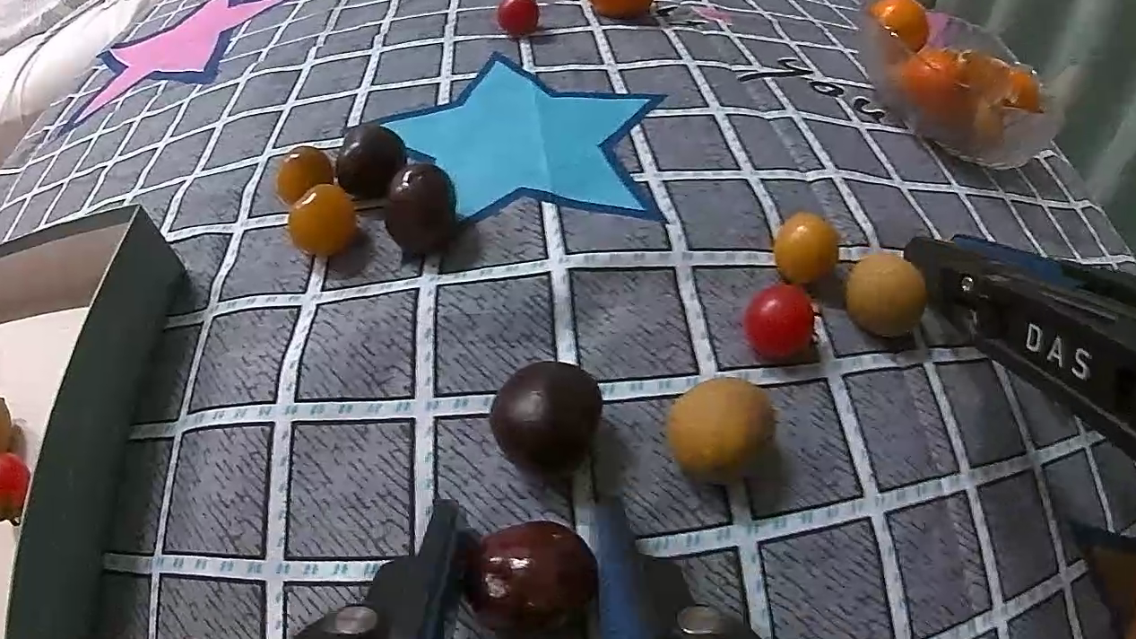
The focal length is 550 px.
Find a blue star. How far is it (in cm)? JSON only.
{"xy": [533, 142], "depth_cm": 20.1}
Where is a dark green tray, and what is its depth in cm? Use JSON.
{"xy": [112, 335], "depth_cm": 13.6}
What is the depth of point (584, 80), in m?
0.225
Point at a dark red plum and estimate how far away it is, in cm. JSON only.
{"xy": [533, 574], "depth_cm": 10.3}
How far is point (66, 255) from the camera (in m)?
0.159
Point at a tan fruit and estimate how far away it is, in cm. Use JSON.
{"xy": [719, 429], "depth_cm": 11.7}
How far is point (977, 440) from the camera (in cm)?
13.1
